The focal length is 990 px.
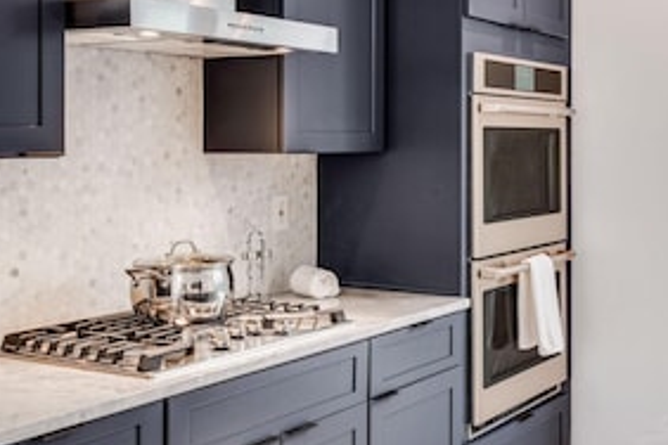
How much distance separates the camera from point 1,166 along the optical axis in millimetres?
2532

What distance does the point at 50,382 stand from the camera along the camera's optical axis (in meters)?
2.20

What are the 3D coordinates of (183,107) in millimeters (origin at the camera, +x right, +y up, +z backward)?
(-435, 342, -3024)

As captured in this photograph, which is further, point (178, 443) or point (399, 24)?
point (399, 24)

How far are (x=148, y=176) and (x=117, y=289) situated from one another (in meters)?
0.33

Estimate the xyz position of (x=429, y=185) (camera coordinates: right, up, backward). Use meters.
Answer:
(0.32, 0.12, -3.28)

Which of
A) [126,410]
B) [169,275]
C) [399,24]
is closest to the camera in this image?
[126,410]

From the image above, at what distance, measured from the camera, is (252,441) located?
240 centimetres

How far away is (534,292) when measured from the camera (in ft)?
11.5

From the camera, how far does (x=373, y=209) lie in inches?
135

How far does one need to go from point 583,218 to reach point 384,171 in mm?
1020

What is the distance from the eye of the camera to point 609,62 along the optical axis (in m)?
3.84

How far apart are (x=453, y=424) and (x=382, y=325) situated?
578mm

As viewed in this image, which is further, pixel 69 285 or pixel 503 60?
pixel 503 60

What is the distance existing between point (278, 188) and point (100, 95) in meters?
0.78

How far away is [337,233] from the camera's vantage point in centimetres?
351

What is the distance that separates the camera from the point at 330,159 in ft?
11.6

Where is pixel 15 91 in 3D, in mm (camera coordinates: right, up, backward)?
(-642, 273, -2150)

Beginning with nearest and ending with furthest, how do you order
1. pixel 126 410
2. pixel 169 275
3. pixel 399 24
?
pixel 126 410 → pixel 169 275 → pixel 399 24

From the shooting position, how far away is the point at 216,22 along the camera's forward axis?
7.95 ft

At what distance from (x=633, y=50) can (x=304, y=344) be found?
2012mm

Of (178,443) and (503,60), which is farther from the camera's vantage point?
(503,60)

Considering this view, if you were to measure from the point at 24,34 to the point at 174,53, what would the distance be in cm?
77
